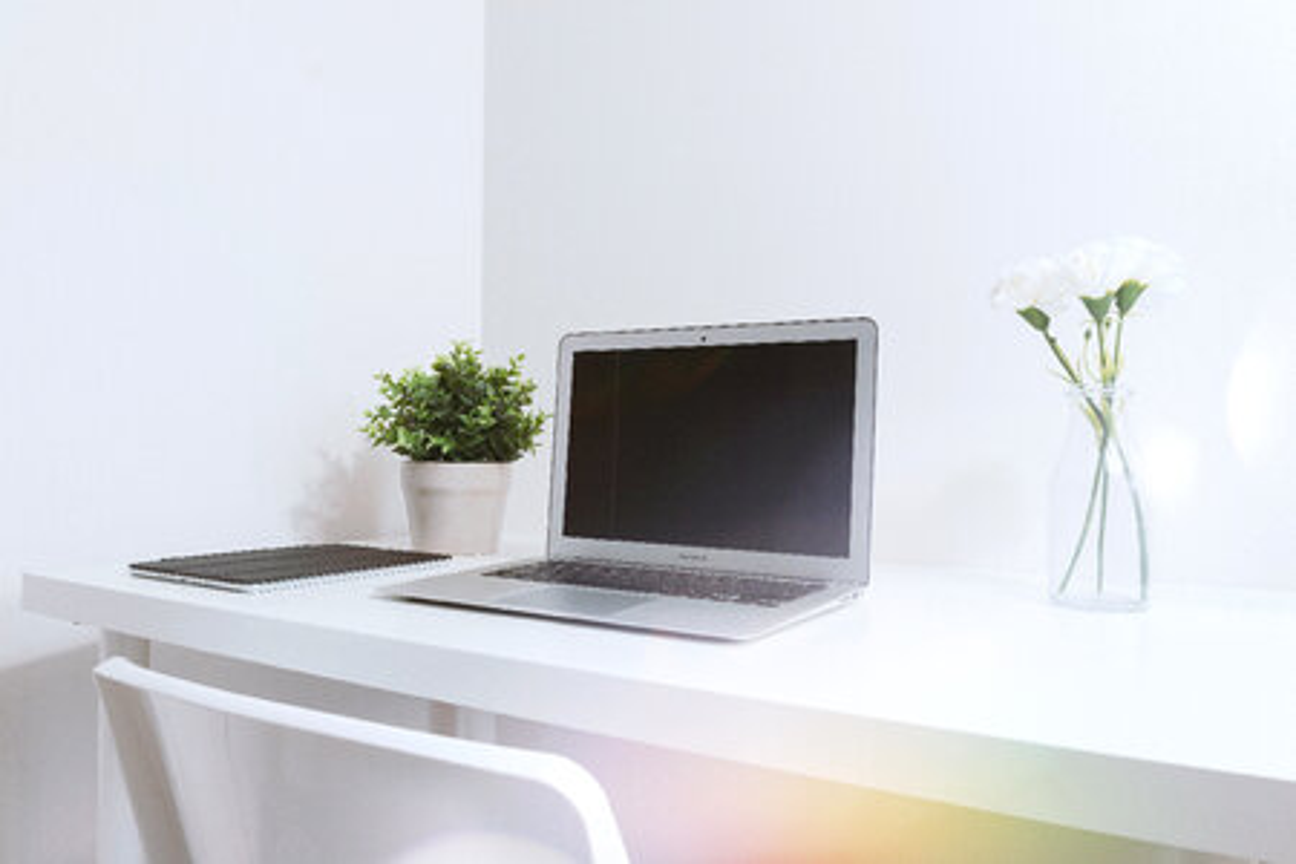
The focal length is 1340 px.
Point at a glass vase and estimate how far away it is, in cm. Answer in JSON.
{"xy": [1098, 508], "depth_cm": 120.1}
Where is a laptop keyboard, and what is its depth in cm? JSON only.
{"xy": [663, 583], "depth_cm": 120.3}
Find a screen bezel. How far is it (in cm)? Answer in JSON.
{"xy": [712, 554], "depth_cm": 126.7}
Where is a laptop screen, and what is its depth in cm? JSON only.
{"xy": [715, 447], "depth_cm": 129.1}
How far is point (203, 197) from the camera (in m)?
1.457
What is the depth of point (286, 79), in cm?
155.3
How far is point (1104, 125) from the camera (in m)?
1.327
